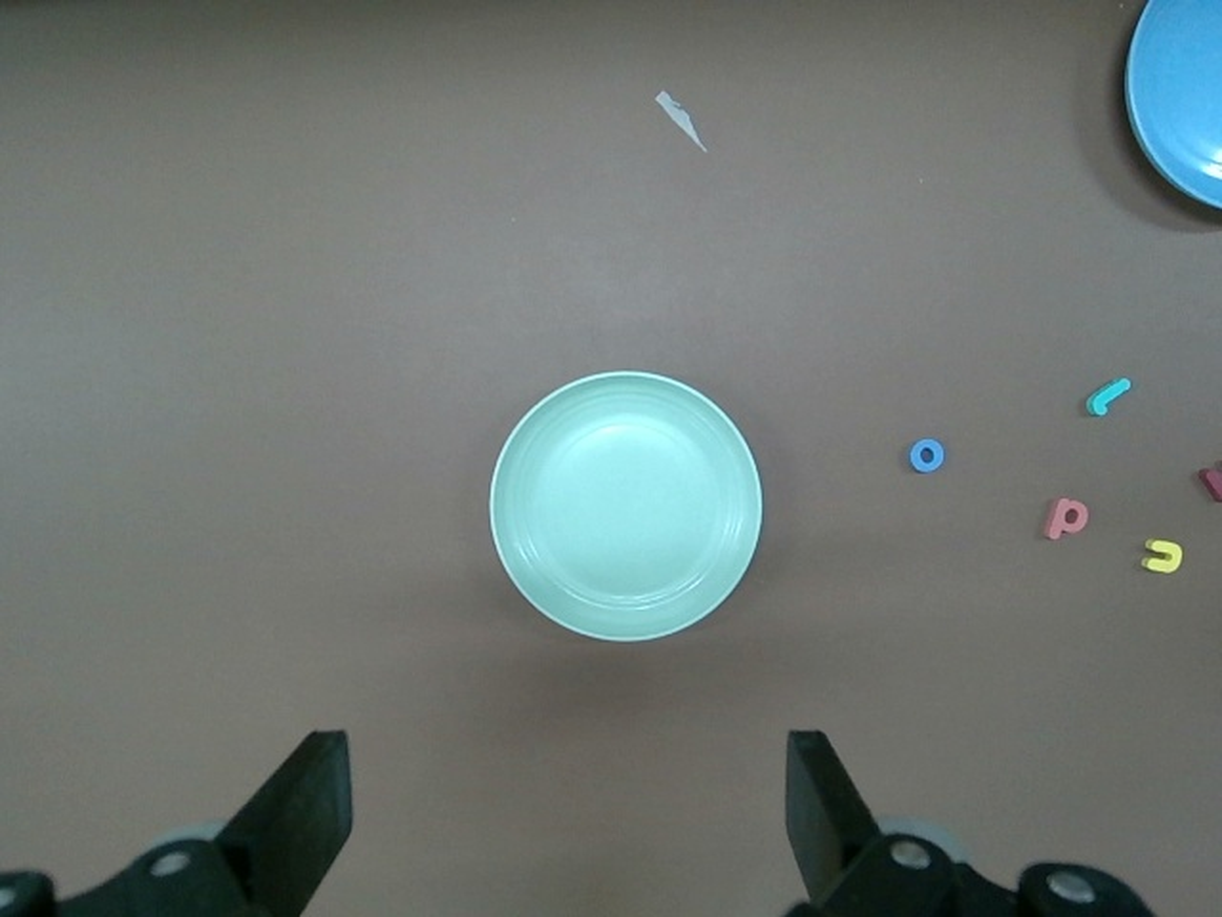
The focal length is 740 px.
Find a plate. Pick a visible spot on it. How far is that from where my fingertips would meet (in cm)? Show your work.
Where the fingertips would meet: at (570, 746), depth ≈ 16.4 cm
Plate: at (625, 507), depth ≈ 55.9 cm
Forward = object depth - fingertip depth = 55.9 - 16.4 = 39.5 cm
Right of the fingertips ≈ 1.7 cm
Down from the fingertips ≈ -3.2 cm
Distance = √(forward² + right² + down²) = √(39.5² + 1.7² + (-3.2)²) = 39.7 cm
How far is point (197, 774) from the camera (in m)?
0.585
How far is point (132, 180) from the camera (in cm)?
54.6
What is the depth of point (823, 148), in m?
0.538
